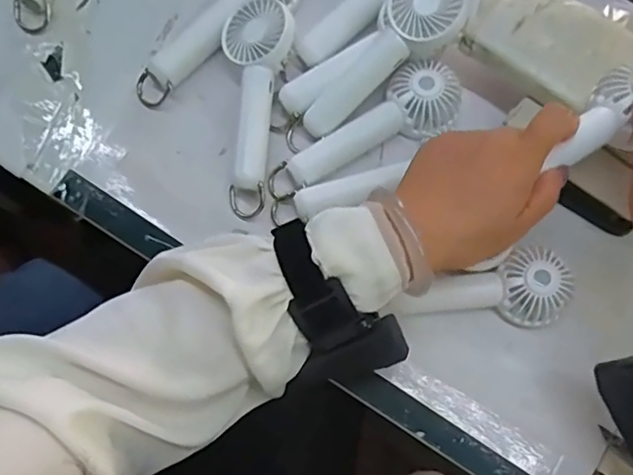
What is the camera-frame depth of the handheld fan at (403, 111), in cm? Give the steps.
Edges: (285, 165), (461, 87)
Physical span parallel to the image plane: about 14.8 cm
Span in the image = sqrt((461 - 285)^2 + (165 - 87)^2) = 193 px
Focal length: about 550 px
Distance from the camera = focal length * physical span / span in the image = 550 * 14.8 / 193 = 42.2 cm
